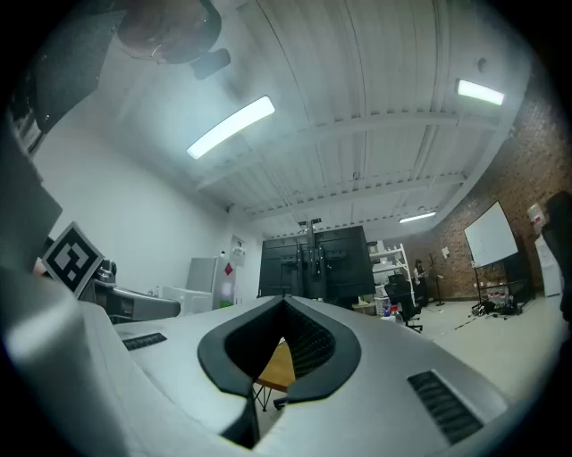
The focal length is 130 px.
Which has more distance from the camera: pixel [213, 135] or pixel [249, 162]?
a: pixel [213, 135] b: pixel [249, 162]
b: pixel [249, 162]
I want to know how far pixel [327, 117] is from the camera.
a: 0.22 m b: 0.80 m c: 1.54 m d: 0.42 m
c: 1.54 m
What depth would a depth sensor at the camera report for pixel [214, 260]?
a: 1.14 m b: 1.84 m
b: 1.84 m
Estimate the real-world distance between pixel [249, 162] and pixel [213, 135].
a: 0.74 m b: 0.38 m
a: 0.74 m
